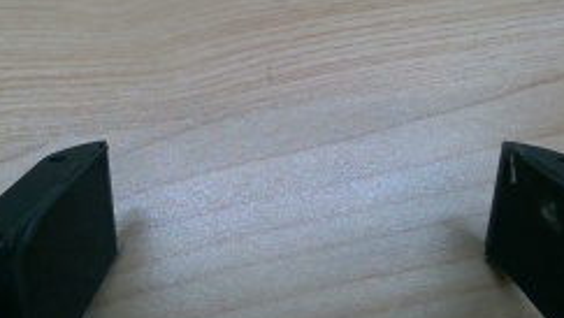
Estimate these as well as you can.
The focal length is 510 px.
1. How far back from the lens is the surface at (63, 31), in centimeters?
12.8 centimeters
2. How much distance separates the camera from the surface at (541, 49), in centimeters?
13.3 centimeters
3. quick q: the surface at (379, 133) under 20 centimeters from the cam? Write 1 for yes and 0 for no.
1
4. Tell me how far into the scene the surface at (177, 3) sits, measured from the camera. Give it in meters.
0.134 meters
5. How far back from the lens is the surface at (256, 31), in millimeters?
131 millimeters
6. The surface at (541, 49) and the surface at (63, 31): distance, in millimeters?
125 millimeters
